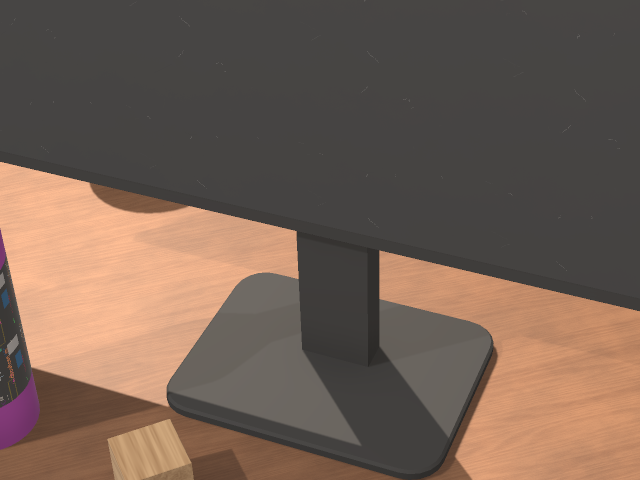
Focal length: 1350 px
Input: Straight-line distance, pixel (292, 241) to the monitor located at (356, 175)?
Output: Around 0.270 meters, point to point.
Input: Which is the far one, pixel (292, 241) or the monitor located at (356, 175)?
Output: Pixel (292, 241) is deeper.
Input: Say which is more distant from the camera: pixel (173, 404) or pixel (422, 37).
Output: Pixel (173, 404).
